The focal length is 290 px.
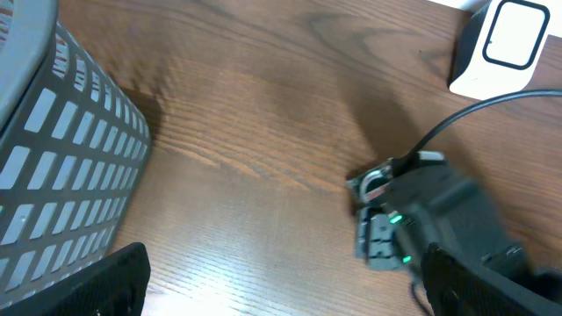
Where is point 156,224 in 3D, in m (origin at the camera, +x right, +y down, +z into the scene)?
(-0.173, 0.091, 0.392)

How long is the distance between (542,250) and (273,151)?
0.42 meters

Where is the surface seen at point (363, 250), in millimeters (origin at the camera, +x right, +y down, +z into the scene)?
(96, 109, 337)

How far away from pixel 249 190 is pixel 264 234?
6.6cm

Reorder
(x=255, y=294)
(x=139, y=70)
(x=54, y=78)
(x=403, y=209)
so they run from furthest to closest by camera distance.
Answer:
(x=139, y=70), (x=255, y=294), (x=403, y=209), (x=54, y=78)

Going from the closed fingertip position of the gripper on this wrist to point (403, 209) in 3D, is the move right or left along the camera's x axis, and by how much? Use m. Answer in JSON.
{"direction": "right", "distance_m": 0.088}

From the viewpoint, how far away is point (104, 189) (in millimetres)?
278

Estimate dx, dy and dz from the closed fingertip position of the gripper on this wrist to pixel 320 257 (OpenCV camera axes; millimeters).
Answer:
(54, 105, 303)

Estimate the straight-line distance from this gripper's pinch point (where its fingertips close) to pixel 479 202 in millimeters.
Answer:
156

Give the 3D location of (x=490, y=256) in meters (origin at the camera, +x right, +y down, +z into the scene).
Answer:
(0.135, 0.064, 0.183)

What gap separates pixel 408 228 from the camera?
209 mm

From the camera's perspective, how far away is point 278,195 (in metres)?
0.41

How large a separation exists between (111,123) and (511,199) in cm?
53.8

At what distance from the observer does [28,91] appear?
151 millimetres

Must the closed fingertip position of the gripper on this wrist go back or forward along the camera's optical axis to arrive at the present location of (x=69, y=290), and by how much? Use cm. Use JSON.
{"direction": "back", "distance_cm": 2.9}

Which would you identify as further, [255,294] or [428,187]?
[255,294]

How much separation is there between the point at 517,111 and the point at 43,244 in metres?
0.62

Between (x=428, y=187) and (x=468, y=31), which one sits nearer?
(x=428, y=187)

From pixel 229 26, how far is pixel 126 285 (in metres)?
0.43

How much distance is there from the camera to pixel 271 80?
43.3 centimetres

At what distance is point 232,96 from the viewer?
425mm

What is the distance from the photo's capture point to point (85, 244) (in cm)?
28.0

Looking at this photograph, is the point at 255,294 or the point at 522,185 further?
the point at 522,185

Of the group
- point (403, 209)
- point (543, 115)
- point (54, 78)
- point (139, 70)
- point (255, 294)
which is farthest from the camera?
point (543, 115)

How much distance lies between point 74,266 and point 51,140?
15.8cm

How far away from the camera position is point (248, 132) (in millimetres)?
419

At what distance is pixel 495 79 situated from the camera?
1.296ft
